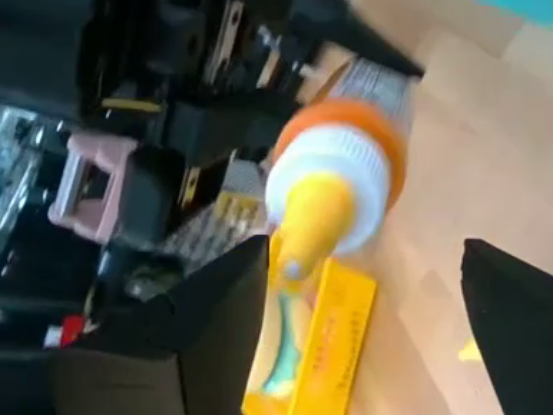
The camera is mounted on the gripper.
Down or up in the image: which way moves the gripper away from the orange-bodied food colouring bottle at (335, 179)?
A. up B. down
B.
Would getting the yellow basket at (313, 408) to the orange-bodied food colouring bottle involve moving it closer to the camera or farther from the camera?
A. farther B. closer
B.
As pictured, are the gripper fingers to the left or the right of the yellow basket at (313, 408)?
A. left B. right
B.
